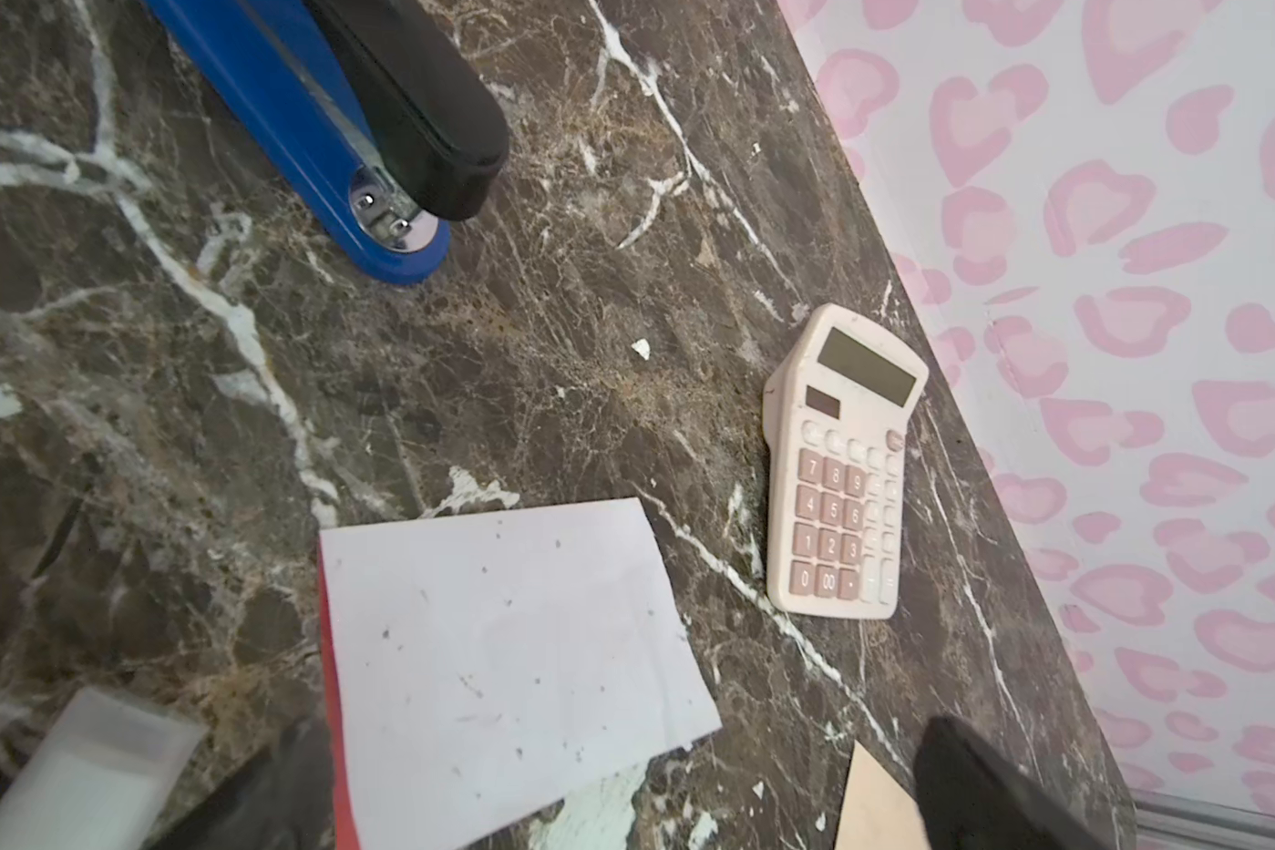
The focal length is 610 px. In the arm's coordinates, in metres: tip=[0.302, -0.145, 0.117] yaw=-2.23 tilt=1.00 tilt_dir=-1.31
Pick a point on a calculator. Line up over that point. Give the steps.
Calculator: pixel (847, 384)
Going straight down, the gripper lands at: (361, 686)
Offset right in the picture ≈ 0.239 m
Offset up in the picture ≈ 0.119 m
Picture right, in the arm's axes = (cos(yaw), sin(yaw)) = (cos(-2.23), sin(-2.23)) = (-0.612, -0.790)
Picture up, in the arm's axes = (-sin(yaw), cos(yaw)) = (0.790, -0.612)
Move = offset right × picture right + offset up × picture up = 0.239 × (-0.612, -0.790) + 0.119 × (0.790, -0.612) = (-0.052, -0.262) m
Goal = tip + move = (0.302, -0.145) + (-0.052, -0.262) = (0.250, -0.407) m
Length of the move = √((-0.052)² + (-0.262)²) = 0.267 m
Lined up already (within 0.02 m)? 0.267 ≥ 0.02, so no
